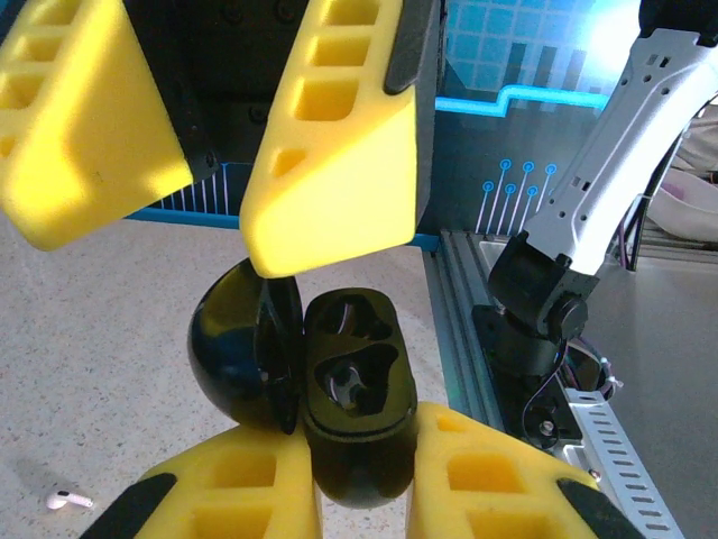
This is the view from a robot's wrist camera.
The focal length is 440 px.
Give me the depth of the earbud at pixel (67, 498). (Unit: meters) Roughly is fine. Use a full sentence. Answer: From the viewpoint of this photo, the earbud at pixel (67, 498) is 0.31 m away.
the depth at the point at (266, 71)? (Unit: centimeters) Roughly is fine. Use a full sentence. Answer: The distance from the camera to the point at (266, 71) is 13 cm.
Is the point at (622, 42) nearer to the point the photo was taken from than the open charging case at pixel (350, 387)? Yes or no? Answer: No
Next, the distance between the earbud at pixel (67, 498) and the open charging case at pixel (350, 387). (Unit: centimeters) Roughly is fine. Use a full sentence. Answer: The real-world distance between the earbud at pixel (67, 498) and the open charging case at pixel (350, 387) is approximately 34 cm.
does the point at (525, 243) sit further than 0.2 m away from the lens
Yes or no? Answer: Yes
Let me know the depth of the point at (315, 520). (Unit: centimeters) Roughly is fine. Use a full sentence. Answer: The point at (315, 520) sits 6 cm from the camera.
